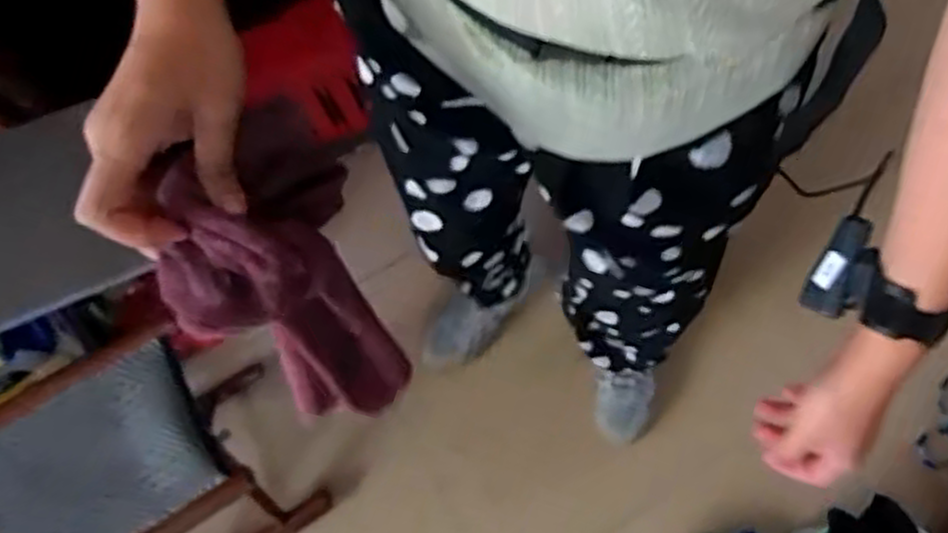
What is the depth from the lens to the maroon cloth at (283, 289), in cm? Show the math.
Opposite edges: (160, 205), (410, 378)
True size parallel to the image plane ≈ 20.3 cm
Size in pixels = sqrt((410 - 160)^2 + (378 - 205)^2) = 304 px
Focal length ≈ 780 px
Distance from the camera = focal length * true size / size in pixels = 780 * 20.3 / 304 = 52.1 cm
